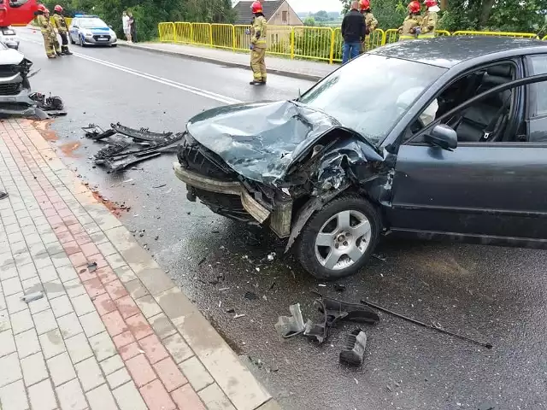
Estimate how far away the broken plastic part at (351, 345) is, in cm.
256.5
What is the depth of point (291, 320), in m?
2.80
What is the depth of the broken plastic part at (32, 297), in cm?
306.2
